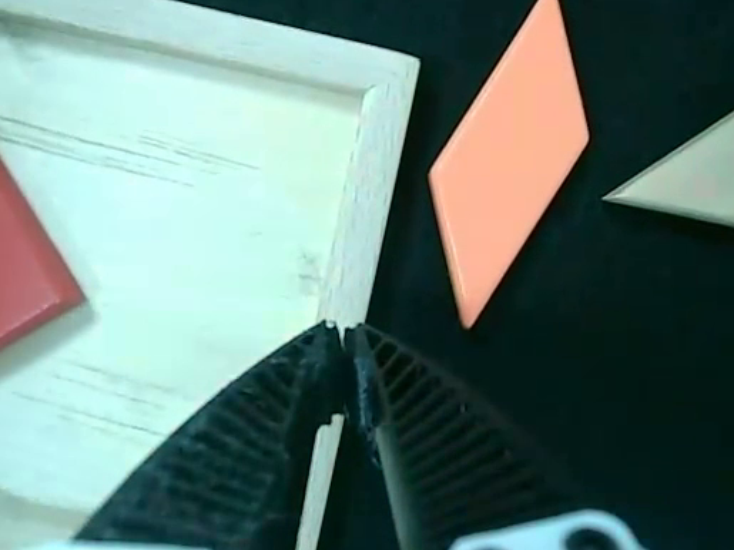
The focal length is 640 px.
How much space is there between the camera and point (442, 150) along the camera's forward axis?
0.142 metres

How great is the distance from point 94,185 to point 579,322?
111 mm

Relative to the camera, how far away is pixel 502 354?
0.472ft

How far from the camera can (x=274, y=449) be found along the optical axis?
96 mm

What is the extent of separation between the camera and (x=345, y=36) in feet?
0.468

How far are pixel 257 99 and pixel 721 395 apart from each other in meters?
0.124

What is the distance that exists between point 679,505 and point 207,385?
11.0cm

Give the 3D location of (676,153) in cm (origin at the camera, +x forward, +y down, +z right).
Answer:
(13.6, -2.7, 6.8)

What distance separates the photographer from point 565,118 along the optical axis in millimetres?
134

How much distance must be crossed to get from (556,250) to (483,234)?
0.020 m

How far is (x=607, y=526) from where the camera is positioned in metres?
0.077

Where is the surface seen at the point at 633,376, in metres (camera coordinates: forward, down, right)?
(0.143, 0.023, 0.061)

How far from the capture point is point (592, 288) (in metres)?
0.143

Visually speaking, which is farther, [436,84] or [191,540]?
[436,84]

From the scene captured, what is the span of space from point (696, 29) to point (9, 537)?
0.187 metres

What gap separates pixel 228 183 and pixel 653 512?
0.121 m

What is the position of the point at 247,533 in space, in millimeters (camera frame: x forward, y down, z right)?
(82, 32, -15)

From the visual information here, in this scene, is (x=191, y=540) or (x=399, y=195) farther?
(x=399, y=195)

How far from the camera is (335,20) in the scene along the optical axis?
14.3cm

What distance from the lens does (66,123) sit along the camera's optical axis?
0.475ft
